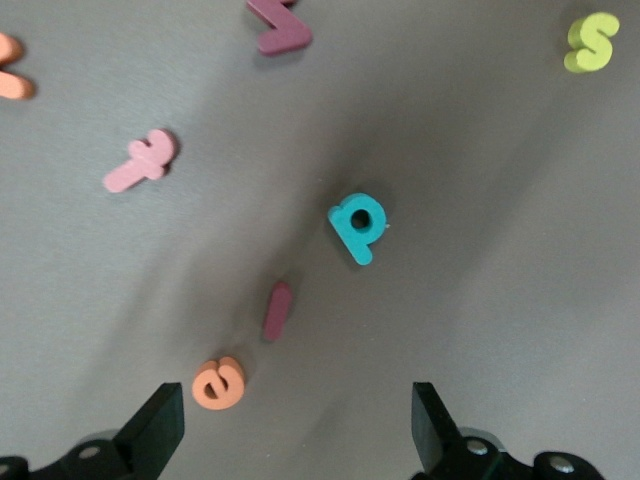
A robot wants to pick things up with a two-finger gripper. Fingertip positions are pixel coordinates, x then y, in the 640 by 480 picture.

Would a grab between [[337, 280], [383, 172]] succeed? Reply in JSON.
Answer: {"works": true}

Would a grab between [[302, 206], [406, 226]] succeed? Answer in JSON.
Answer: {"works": true}

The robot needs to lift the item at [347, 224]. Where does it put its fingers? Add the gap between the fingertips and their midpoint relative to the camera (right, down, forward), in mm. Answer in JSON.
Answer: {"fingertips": [[322, 252], [401, 199]], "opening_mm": 46, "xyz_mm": [19, -9, 190]}

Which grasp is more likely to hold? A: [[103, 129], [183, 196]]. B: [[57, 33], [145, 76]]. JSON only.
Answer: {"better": "A", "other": "misses"}

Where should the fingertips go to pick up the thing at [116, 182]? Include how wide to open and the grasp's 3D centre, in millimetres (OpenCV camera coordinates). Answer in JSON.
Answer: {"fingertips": [[104, 134], [184, 191]], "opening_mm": 39, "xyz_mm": [-77, -35, 166]}

